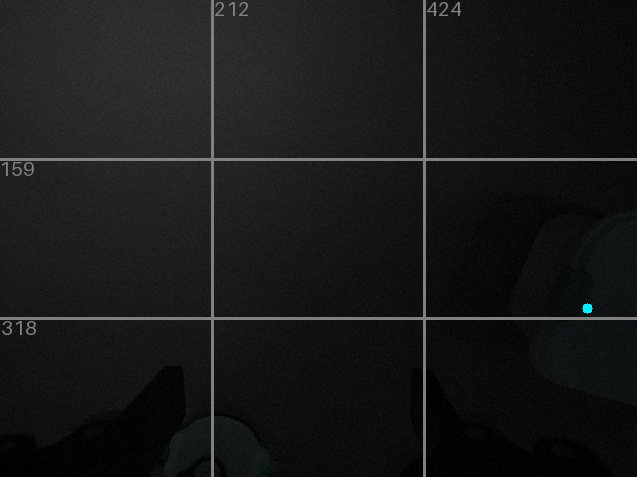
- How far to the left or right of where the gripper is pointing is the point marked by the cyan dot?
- right 33.2 centimetres
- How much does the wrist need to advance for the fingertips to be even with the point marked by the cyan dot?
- 29.7 centimetres
